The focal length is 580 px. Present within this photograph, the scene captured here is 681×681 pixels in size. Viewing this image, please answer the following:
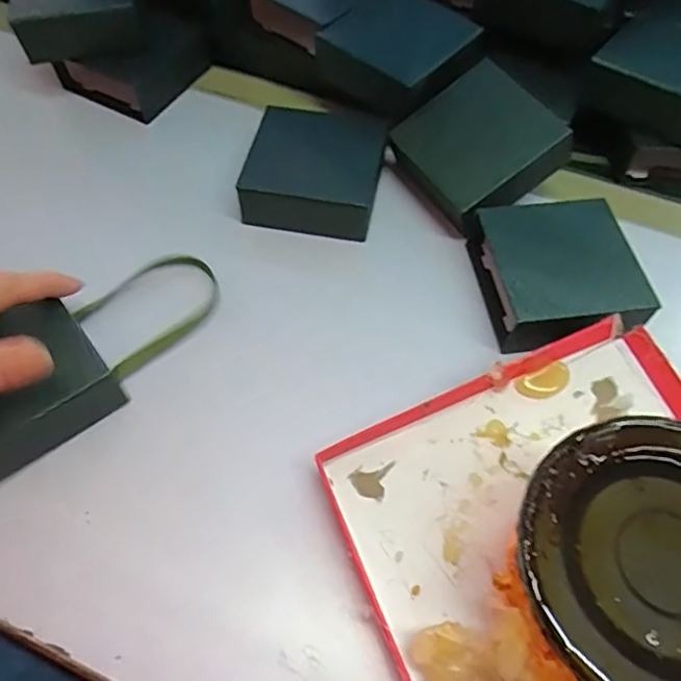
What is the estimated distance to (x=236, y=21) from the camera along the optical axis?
1.674ft

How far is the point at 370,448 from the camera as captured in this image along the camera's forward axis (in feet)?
1.050

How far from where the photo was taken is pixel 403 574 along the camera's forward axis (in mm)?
292

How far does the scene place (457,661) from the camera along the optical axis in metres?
0.259

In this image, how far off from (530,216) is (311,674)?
11.79 inches

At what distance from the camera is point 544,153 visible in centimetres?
38.6

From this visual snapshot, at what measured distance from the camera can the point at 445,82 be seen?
42.2 cm

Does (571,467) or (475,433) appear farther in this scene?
(475,433)

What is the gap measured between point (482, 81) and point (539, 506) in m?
0.307

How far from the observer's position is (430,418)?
0.330 metres

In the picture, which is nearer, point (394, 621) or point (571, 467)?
point (571, 467)

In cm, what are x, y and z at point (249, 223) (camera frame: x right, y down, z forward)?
(-6.5, -8.3, 41.2)

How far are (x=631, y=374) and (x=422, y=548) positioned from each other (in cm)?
15.8

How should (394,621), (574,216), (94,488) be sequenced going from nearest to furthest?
(394,621), (94,488), (574,216)

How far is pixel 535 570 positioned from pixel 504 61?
1.197 feet

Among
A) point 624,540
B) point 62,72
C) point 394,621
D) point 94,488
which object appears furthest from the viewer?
point 62,72

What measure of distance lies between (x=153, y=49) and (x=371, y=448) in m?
0.371

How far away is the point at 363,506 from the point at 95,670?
14.7cm

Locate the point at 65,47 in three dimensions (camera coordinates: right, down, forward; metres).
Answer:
(-0.217, -0.231, 0.458)

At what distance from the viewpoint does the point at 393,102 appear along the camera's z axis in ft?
1.378

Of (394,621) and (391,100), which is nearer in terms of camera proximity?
(394,621)

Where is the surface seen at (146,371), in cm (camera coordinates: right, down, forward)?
(-11.8, 1.9, 35.3)

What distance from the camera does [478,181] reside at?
389 mm
